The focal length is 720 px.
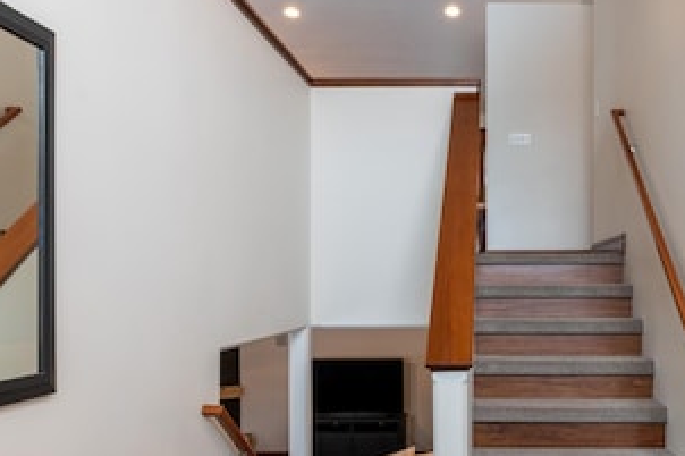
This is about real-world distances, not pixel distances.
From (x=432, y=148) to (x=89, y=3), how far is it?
292cm

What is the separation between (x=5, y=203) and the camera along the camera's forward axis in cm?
198

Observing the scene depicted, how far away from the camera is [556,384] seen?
11.2 ft

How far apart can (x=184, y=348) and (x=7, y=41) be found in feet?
4.57

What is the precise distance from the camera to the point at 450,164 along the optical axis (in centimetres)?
363

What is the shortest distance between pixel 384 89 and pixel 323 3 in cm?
261

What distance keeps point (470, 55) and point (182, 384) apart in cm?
586

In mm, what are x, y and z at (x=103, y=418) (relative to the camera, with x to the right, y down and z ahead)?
(-718, 598, 2382)

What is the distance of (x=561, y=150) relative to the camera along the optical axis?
5560 millimetres

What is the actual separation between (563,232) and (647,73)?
2173 millimetres

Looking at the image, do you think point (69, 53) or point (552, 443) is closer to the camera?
point (69, 53)

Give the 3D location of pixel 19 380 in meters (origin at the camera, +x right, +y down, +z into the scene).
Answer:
(-0.79, 0.39, 1.98)

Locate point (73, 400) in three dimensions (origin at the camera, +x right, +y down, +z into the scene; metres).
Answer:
(-0.75, 0.50, 2.24)

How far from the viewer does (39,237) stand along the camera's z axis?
209 cm

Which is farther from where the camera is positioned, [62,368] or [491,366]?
[491,366]

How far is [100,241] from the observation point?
2423mm

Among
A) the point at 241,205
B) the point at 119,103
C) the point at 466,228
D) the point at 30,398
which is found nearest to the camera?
the point at 30,398

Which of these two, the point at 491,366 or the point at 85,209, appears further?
the point at 491,366

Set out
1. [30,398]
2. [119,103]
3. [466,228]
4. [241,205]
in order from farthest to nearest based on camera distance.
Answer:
[241,205] → [466,228] → [119,103] → [30,398]

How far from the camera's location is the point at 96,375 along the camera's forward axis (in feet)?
7.74

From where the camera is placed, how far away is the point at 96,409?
7.71 feet

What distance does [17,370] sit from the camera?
1984mm

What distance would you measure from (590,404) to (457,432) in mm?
1224
